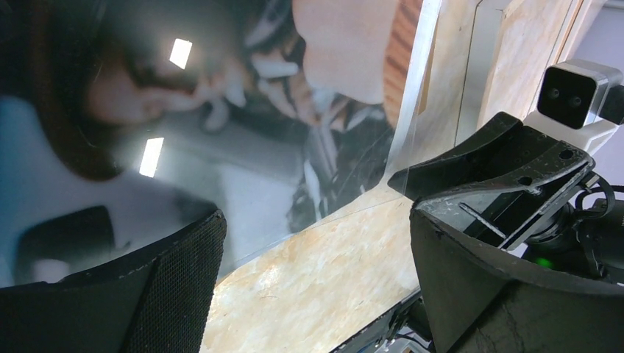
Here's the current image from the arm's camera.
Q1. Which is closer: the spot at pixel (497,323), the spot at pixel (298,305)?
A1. the spot at pixel (497,323)

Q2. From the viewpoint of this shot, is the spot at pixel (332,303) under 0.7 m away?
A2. yep

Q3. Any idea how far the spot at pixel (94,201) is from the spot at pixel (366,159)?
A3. 0.165 m

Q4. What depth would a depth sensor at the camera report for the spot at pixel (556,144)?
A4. 0.226 m

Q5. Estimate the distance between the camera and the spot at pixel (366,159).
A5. 0.227 m

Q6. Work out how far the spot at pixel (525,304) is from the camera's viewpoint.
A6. 0.067 m

